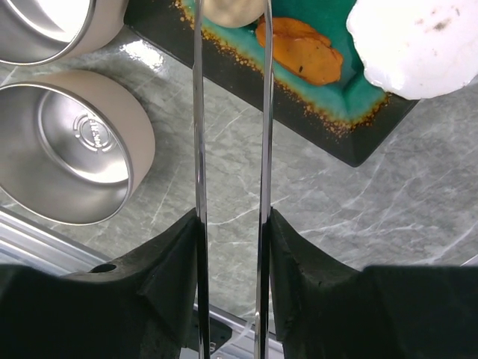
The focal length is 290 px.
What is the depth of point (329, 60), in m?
0.201
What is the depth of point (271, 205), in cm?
29.6
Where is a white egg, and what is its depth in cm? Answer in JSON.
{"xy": [225, 13], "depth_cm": 18.4}
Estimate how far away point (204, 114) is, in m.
0.254
